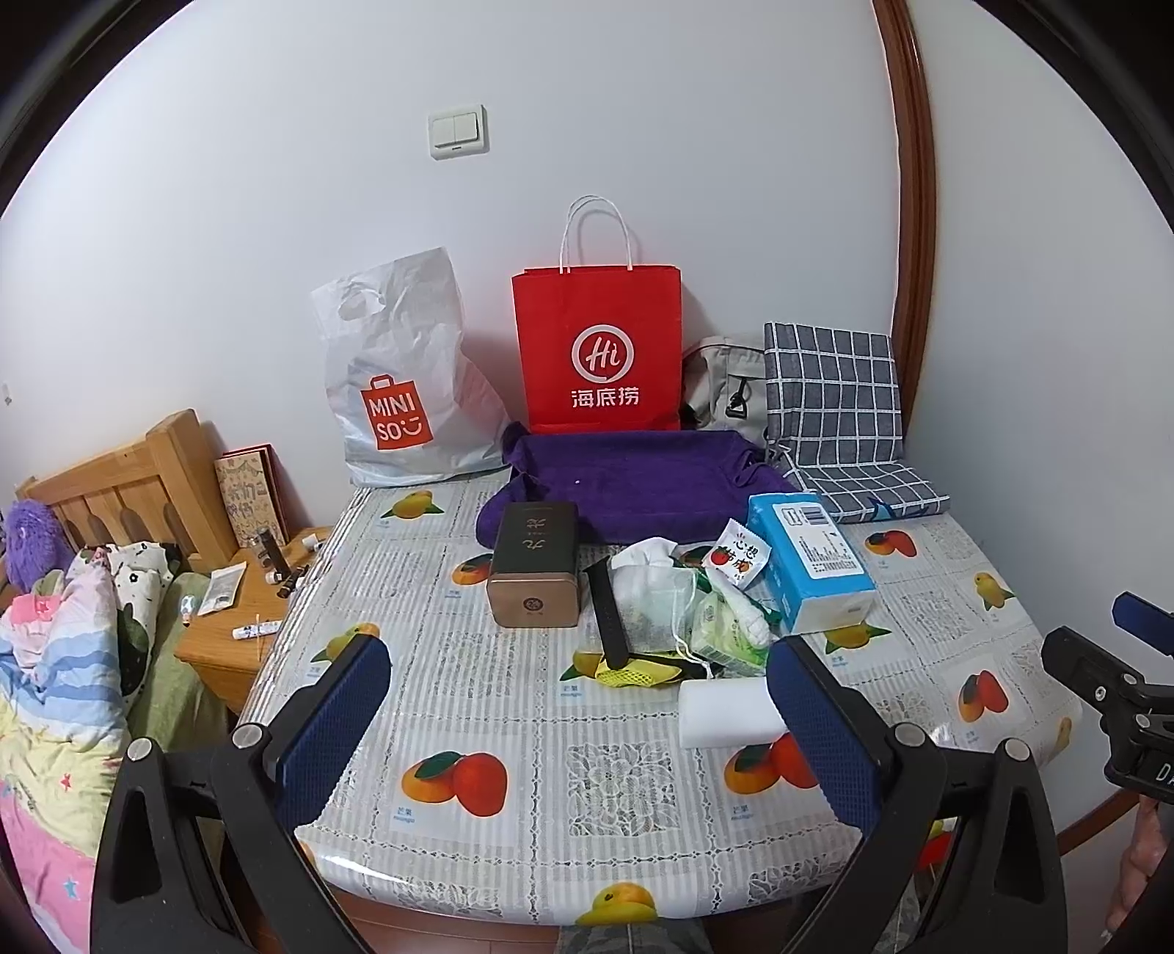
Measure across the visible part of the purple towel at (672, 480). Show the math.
True size ~ 35.4 cm
Edges: (506, 485), (784, 478)
Size in pixels = sqrt((784 - 506)**2 + (485 - 478)**2) = 278 px
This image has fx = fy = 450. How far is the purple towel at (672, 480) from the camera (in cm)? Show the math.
Distance from the camera = focal length * true size / size in pixels = 450 * 35.4 / 278 = 57.3 cm
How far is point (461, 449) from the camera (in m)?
0.605
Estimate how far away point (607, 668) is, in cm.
35.8
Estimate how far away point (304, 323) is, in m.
0.643
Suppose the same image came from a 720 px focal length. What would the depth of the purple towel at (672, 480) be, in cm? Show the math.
Distance from the camera = focal length * true size / size in pixels = 720 * 35.4 / 278 = 91.7 cm
